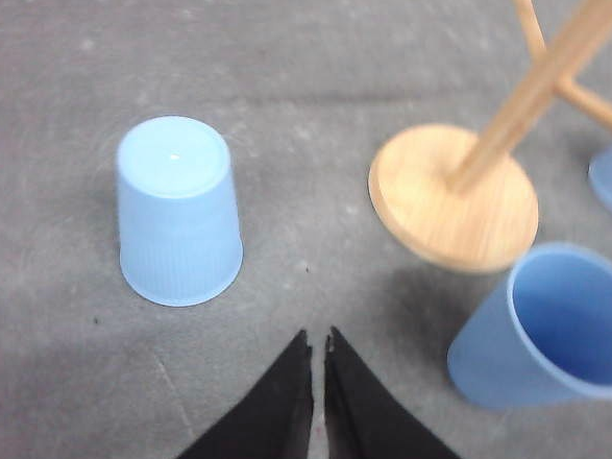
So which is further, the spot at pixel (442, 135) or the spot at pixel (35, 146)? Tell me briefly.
The spot at pixel (442, 135), by depth.

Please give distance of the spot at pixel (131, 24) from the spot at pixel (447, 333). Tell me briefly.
roughly 40.6 centimeters

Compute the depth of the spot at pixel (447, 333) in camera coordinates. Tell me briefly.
Maybe 34.8 centimeters.

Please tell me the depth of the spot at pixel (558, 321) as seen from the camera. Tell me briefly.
Maybe 30.4 centimeters.

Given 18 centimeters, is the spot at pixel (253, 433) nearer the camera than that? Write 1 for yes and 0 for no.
1

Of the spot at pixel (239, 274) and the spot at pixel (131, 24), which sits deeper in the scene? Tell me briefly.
The spot at pixel (131, 24).

